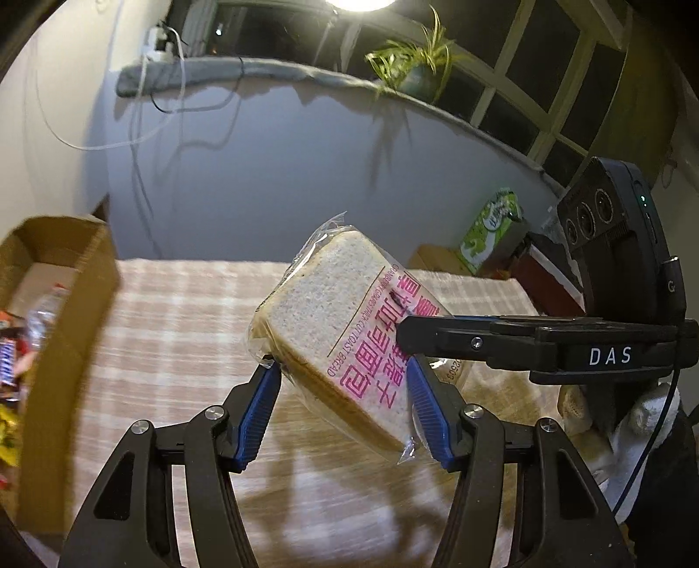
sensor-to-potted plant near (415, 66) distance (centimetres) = 44.0
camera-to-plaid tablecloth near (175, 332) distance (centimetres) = 18.7
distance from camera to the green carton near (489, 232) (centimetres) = 78.8
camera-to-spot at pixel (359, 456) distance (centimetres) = 16.8
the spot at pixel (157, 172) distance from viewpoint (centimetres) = 48.6
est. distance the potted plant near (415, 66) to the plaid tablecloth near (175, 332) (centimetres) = 67.3
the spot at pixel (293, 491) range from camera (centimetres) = 13.7
